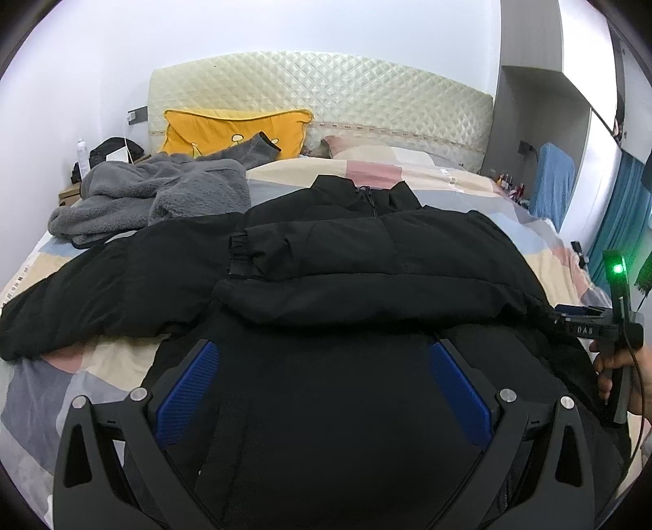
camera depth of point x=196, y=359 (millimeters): 90
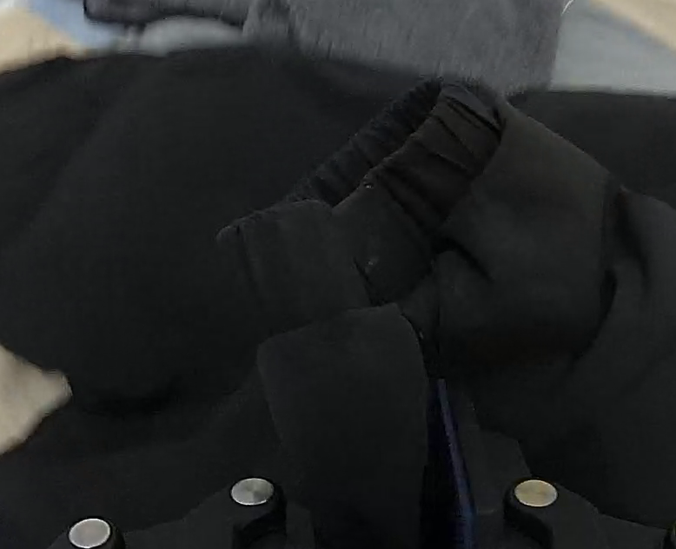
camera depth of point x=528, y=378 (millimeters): 128
